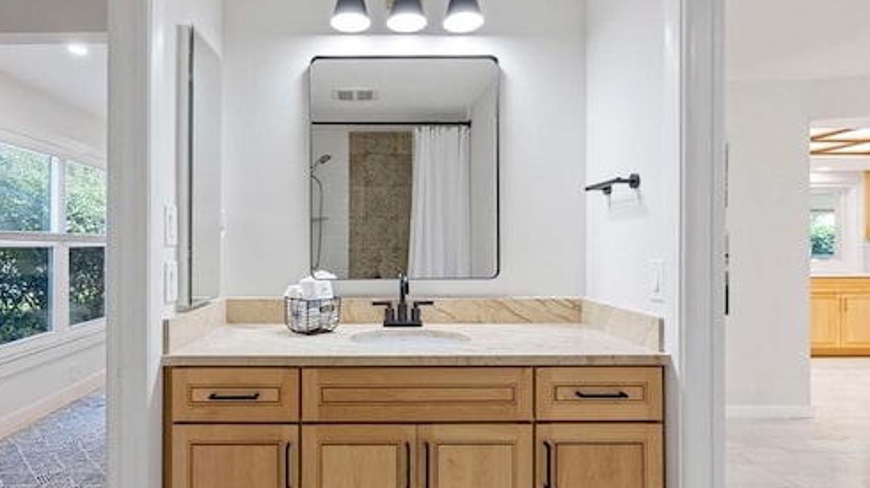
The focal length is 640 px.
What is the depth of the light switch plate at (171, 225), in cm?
188.8
